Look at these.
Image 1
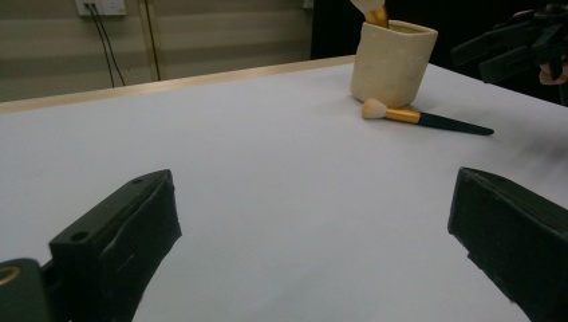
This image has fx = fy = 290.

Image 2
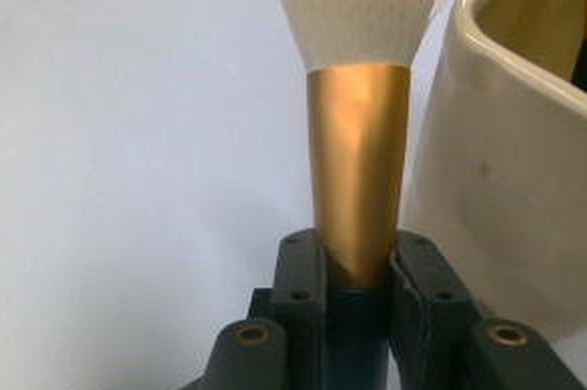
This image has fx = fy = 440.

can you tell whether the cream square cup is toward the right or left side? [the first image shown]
right

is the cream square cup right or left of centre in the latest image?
right

